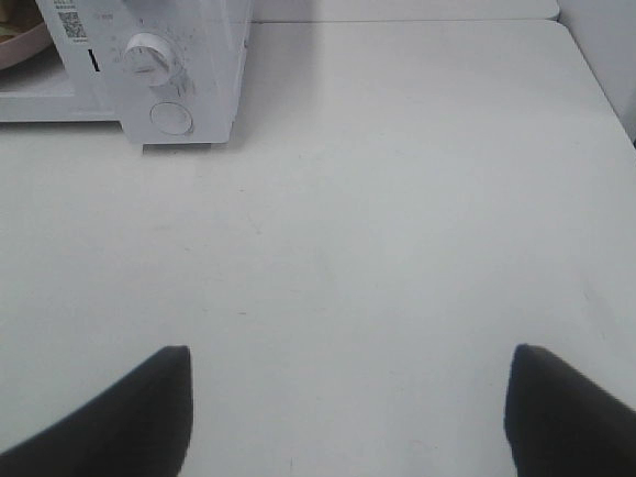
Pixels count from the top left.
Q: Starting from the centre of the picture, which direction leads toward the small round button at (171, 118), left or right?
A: left
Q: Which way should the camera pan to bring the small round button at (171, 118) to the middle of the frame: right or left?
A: left
